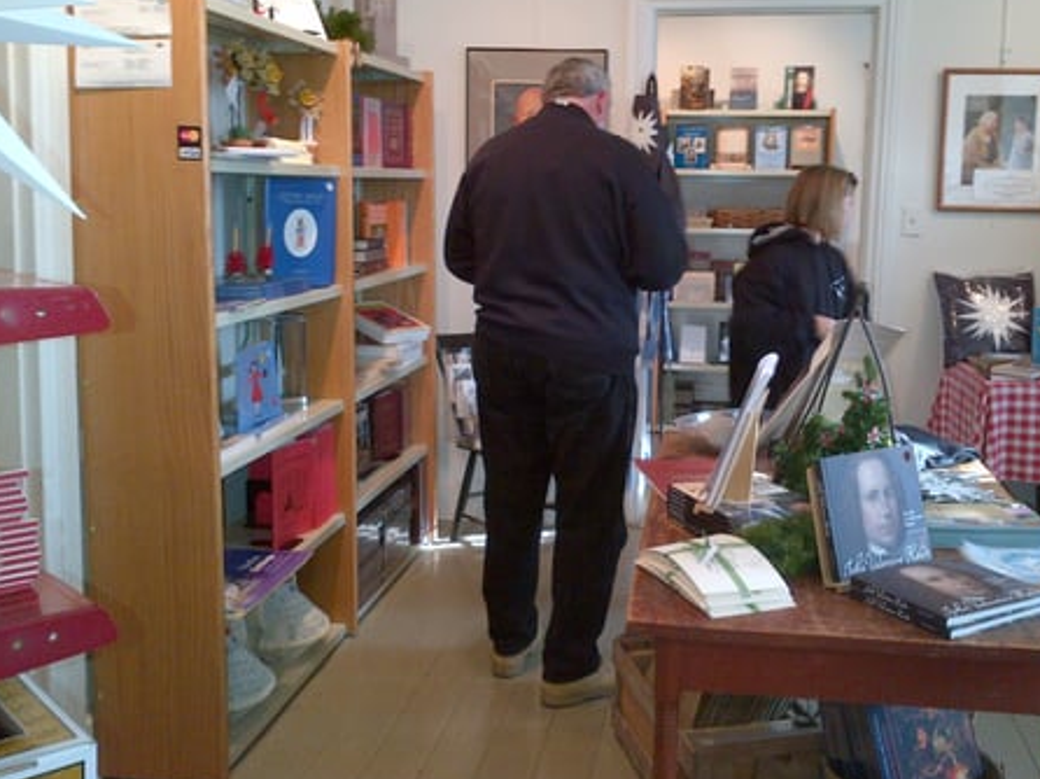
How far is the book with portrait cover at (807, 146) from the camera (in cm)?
522.3
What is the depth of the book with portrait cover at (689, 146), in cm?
508.6
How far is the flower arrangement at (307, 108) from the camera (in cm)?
303.3
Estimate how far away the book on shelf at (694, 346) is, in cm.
525.4
